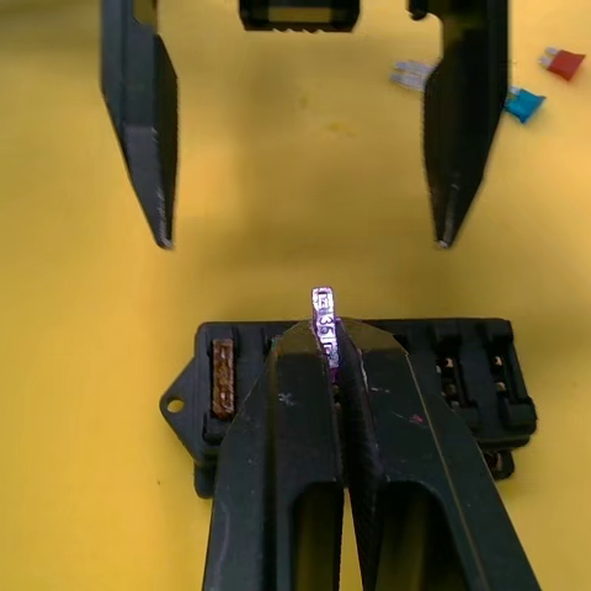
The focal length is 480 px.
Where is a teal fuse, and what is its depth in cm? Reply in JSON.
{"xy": [522, 104], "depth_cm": 20.1}
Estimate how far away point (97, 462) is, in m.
0.129
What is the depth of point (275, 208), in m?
0.171
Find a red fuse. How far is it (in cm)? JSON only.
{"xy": [560, 62], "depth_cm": 21.7}
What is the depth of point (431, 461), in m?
0.061
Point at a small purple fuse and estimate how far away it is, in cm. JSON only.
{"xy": [325, 308], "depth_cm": 11.1}
